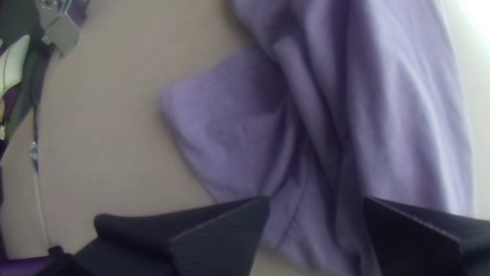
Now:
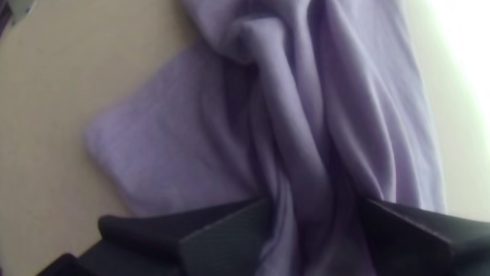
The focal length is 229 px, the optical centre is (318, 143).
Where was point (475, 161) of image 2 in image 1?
out of view
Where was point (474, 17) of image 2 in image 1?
out of view
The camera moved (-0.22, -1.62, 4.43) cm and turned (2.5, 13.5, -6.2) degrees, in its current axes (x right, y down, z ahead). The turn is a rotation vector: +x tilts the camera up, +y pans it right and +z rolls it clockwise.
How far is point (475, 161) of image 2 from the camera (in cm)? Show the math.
Same point in image 1: out of view, so can't triangulate
Depth by eye ≈ 25.6 cm
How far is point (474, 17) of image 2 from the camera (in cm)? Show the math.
Same point in image 1: out of view, so can't triangulate
Depth by eye ≈ 37.9 cm
